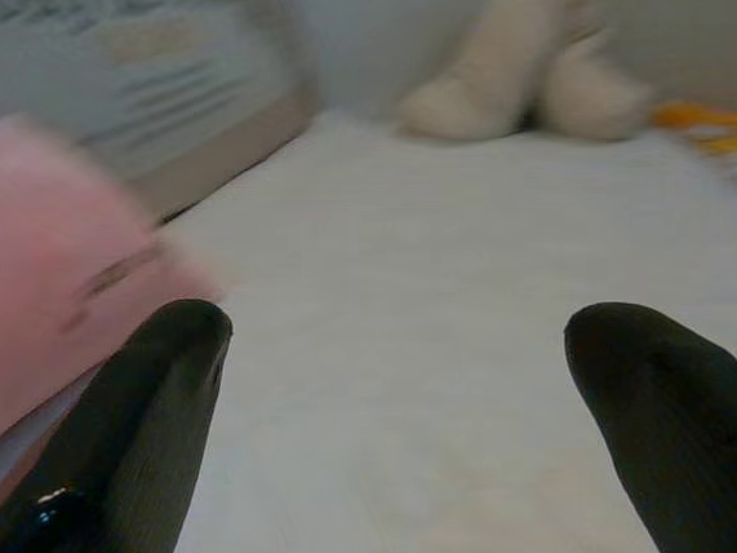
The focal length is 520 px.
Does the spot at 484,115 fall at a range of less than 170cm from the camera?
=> Yes
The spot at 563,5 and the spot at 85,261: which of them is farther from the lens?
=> The spot at 563,5, I'd say.
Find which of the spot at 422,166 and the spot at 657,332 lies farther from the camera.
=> Farther: the spot at 422,166
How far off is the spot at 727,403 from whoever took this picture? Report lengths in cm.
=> It's roughly 6.6cm from the lens.
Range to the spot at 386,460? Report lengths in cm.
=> The depth is 33.3cm.
